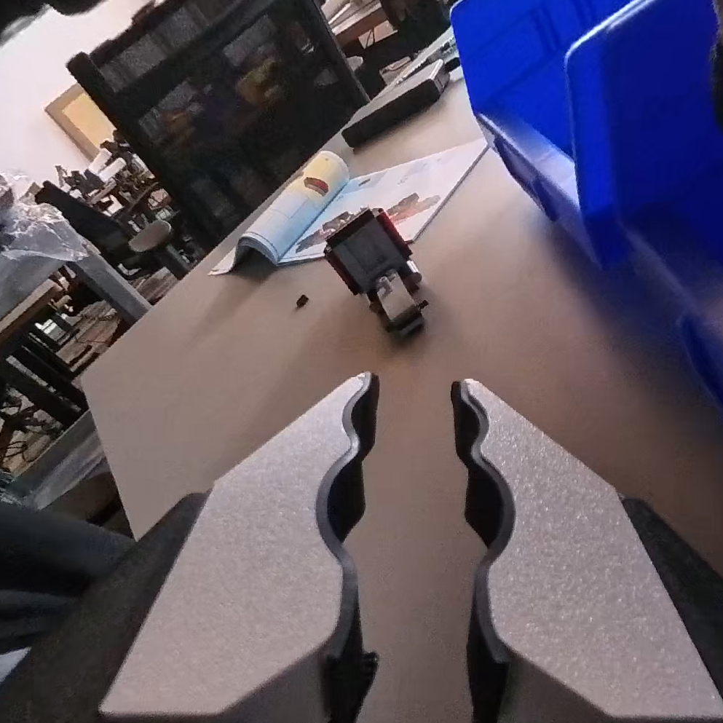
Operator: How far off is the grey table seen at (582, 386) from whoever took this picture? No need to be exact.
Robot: Roughly 22 centimetres
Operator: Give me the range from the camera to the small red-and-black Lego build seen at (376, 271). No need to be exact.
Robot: Roughly 38 centimetres
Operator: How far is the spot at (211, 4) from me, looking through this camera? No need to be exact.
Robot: Roughly 112 centimetres
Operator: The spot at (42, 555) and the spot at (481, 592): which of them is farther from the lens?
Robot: The spot at (42, 555)
